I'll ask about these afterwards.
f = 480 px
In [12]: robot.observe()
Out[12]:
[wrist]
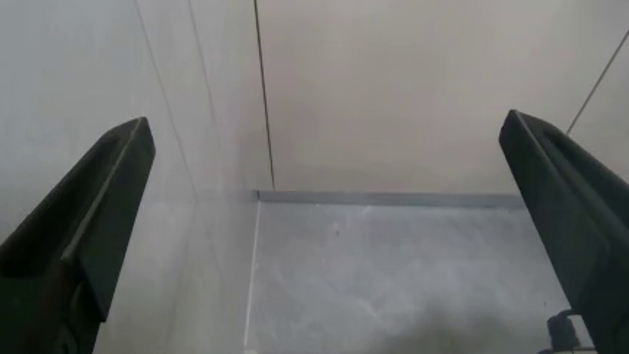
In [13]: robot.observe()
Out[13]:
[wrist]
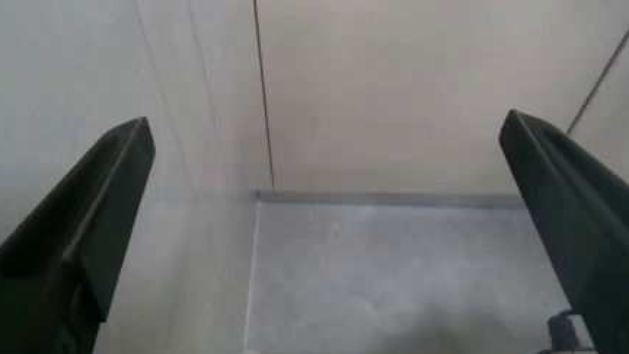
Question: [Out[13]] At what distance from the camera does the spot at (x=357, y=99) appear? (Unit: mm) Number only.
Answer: 574

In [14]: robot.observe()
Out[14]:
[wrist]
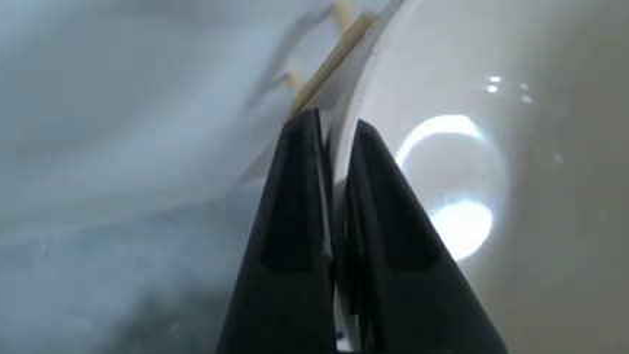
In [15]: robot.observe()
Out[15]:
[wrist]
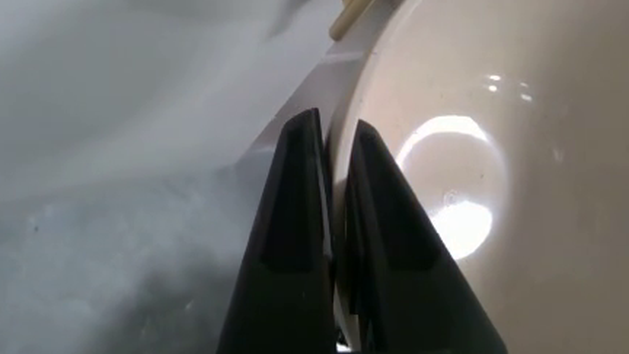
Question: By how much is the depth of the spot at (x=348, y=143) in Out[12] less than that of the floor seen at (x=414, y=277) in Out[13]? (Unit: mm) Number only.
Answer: 117

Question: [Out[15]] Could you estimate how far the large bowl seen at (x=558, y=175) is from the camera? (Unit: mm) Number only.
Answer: 175

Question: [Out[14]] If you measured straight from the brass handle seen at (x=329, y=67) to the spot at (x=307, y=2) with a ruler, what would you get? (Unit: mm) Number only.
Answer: 76

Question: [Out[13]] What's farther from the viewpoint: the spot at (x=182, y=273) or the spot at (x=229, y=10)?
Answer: spot at (x=229, y=10)

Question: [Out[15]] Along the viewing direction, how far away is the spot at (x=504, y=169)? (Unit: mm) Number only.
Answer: 178

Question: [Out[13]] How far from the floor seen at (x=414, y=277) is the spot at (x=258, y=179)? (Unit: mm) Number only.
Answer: 287

